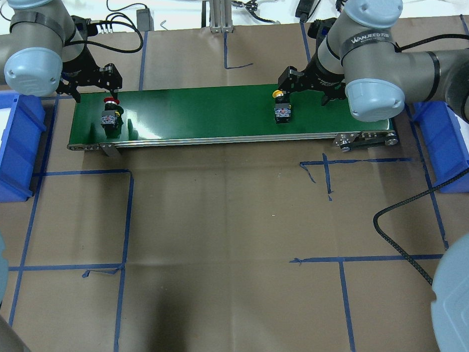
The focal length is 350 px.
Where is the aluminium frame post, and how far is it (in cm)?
(220, 3), 97.2 cm
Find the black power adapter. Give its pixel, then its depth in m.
(306, 1), 1.206 m
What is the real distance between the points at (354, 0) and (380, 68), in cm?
10.7
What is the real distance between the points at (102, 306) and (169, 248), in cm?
18.8
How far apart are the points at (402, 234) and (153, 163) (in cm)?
62.2
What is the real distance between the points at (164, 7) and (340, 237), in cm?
97.6
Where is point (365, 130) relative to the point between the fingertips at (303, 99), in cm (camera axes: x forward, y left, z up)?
1.9, -15.3, -7.1
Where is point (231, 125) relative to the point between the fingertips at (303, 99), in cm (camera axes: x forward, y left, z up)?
4.6, 16.6, -5.5
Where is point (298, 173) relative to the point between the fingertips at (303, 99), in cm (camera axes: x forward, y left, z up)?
5.7, 0.0, -17.2
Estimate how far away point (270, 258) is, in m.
0.79
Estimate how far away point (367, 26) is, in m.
0.51
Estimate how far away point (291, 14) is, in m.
1.19
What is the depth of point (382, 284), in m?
0.75
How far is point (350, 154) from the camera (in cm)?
87.5
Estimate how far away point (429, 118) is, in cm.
84.8
